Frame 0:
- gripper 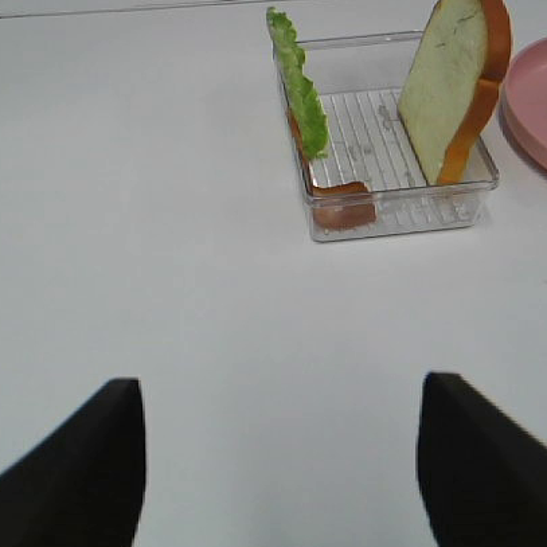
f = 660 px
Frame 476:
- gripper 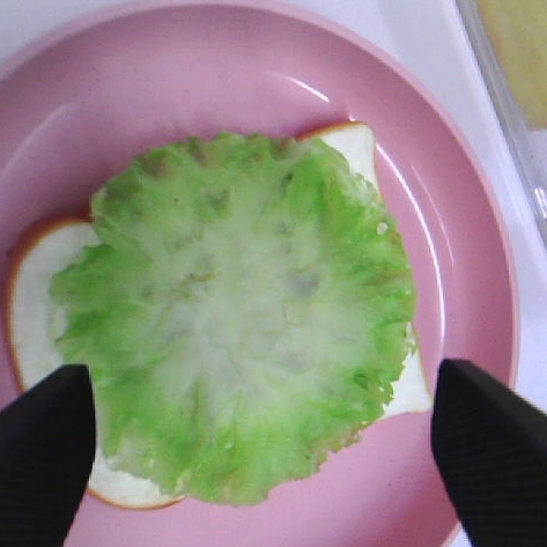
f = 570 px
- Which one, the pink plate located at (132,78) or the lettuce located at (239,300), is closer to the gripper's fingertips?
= lettuce
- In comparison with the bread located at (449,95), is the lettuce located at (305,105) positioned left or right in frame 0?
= left
